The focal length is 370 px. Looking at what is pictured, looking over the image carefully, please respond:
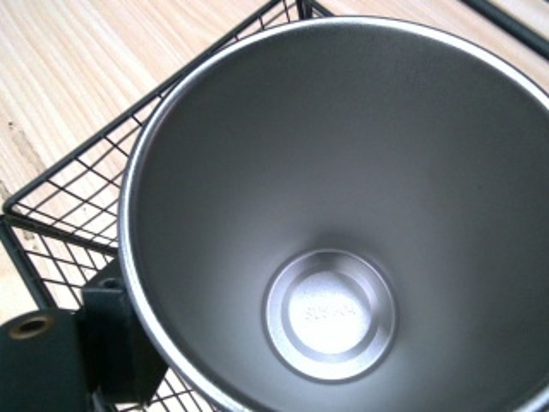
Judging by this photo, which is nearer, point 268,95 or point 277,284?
point 268,95

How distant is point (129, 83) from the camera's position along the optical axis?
258 millimetres

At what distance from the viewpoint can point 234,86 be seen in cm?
8.1

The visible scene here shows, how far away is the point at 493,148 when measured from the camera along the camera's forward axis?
0.078 metres

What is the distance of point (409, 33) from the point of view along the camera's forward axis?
7.5 cm

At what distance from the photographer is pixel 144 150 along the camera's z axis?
0.071m

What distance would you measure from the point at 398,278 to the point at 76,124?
0.229 m

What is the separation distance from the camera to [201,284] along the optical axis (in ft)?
0.289

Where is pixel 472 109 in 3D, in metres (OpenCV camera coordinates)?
(0.043, -0.021, 0.078)

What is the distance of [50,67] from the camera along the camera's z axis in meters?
0.274

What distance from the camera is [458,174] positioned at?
87 millimetres

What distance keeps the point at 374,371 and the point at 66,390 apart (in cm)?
8.2

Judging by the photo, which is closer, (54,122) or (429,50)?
(429,50)

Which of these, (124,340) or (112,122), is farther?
(112,122)

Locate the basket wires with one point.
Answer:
(74, 213)

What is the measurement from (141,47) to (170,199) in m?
0.228

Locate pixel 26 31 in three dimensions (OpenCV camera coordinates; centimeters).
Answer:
(-18.1, -12.8, 29.0)

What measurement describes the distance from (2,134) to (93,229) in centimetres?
10.2
